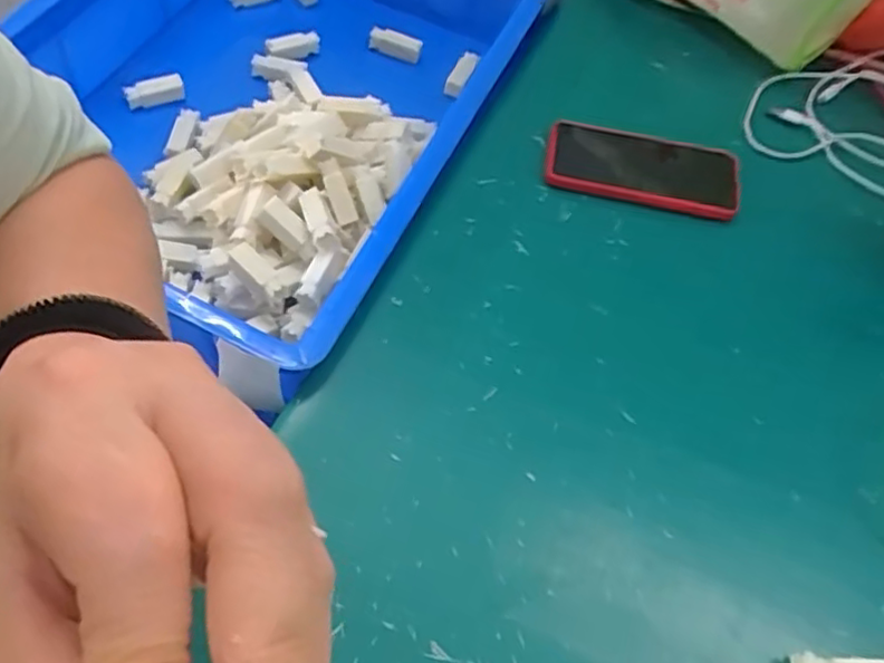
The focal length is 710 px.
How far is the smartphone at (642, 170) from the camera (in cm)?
64.4
